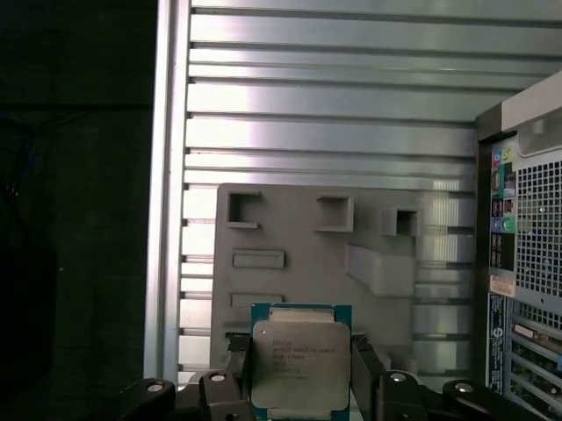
Find the real distance, not the image one, between the grey plastic fixture @ (x=316, y=264) and the spot at (x=58, y=385). Measure in cm. 126.6
what is distance between the cpu @ (x=300, y=373) and the spot at (x=498, y=333)
Measure in cm. 31.7
Tell me how much more distant the spot at (x=58, y=385) is than the spot at (x=498, y=333). Measure in cm. 82.7
I need to know if the cpu @ (x=300, y=373) is closer than 20cm to the camera. Answer yes or no. yes
Depth check: is the spot at (x=215, y=349) in front of the spot at (x=531, y=217) from the camera's point of view? Answer yes or no. no
Which one is farther, camera-wise: the spot at (x=66, y=136) or the spot at (x=456, y=117)? spot at (x=66, y=136)
Estimate the camera's range to the grey plastic fixture @ (x=316, y=264). Measure in cm. 37.8
What depth would a depth sensor at the camera report for the spot at (x=426, y=18)? Measure in cm. 39.5
